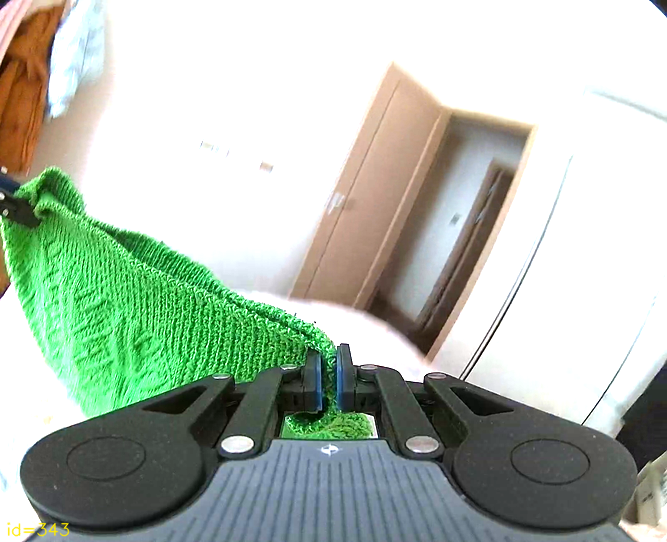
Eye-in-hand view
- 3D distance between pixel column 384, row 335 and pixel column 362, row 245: 1.00 metres
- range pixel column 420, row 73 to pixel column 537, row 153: 0.98 metres
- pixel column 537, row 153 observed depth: 1.53 metres
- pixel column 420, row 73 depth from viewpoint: 1.79 metres
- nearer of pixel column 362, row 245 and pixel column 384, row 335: pixel column 384, row 335
